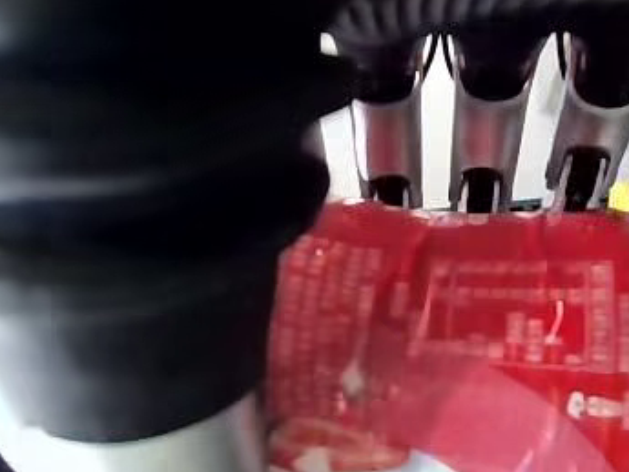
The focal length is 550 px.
Question: How far is the spot at pixel <611, 350> away from the spot at pixel <442, 301> (meters)?
Answer: 0.029

Question: Looking at this photo, what's the depth of the spot at pixel <516, 381> (meters)?
Answer: 0.085

Question: Estimate the true distance between the spot at pixel <270, 141> and the spot at pixel <119, 449>. Answer in meters.
Answer: 0.039

Question: Tell me the distance from the viewpoint to the spot at pixel <369, 354>. Answer in meters.
Answer: 0.092

Question: Ranking the spot at pixel <119, 449> and the spot at pixel <442, 301> by distance from the camera, which comes out farther?
Answer: spot at pixel <442, 301>

Question: Which one's further back, the spot at pixel <611, 350> or the spot at pixel <270, 141>?
Answer: spot at pixel <611, 350>

Question: please estimate depth for the spot at pixel <126, 443>
Answer in meters.
Answer: 0.064

Question: Taking depth into account, what's the distance between the spot at pixel <126, 443> and the spot at pixel <516, 381> (meters)?
Answer: 0.059

